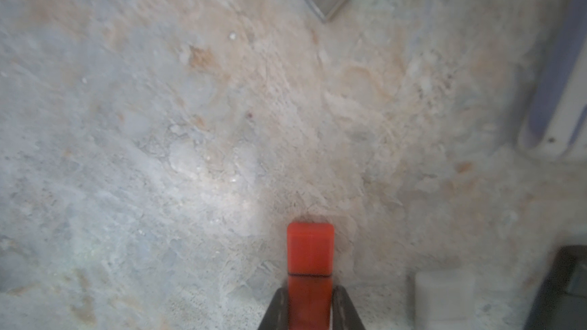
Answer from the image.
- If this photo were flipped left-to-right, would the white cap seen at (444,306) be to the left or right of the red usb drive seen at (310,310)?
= left
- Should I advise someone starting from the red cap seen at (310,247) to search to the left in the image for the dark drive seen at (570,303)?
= no
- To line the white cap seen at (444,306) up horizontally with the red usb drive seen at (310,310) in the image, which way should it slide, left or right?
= left
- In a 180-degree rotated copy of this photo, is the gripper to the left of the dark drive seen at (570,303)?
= no
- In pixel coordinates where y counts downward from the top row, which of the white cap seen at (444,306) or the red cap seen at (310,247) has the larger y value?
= the white cap
